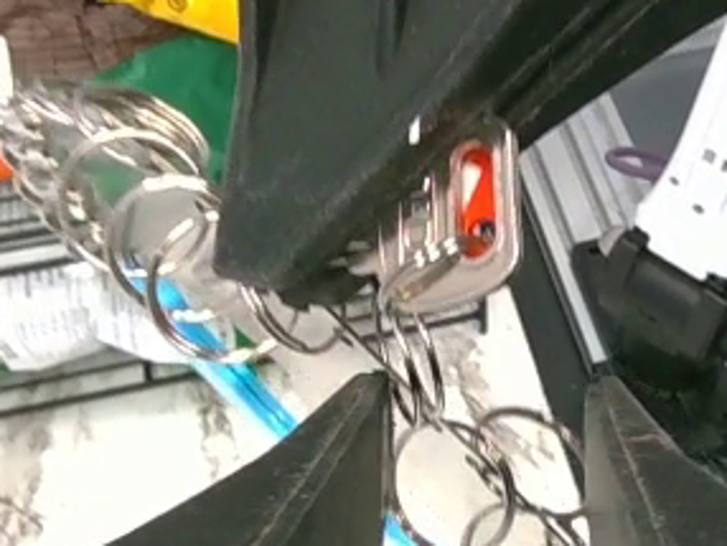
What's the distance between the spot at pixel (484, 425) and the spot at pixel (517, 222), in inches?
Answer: 19.8
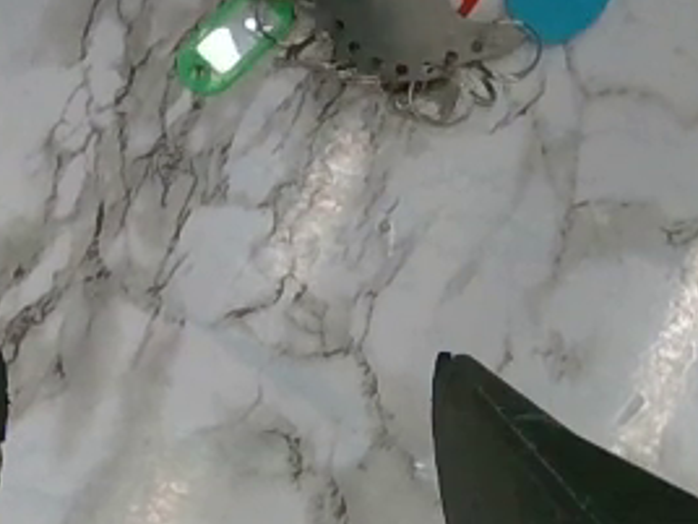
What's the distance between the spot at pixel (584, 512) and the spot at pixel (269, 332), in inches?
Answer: 10.2
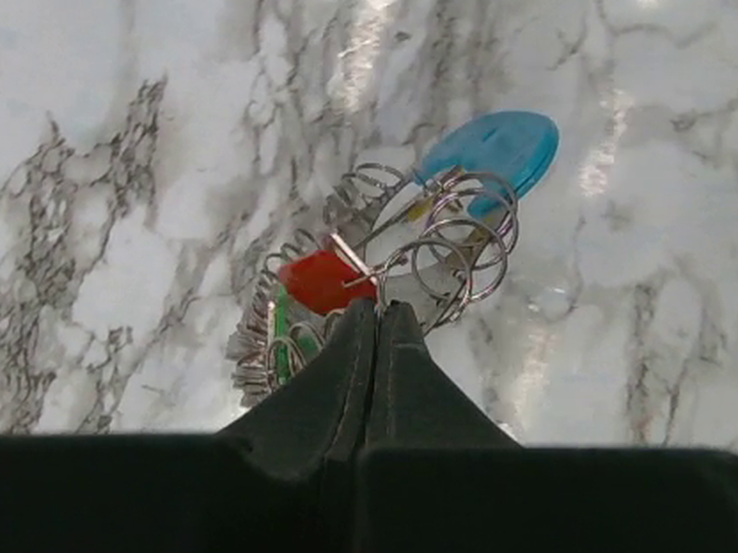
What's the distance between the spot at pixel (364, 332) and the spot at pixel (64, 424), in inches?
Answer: 10.8
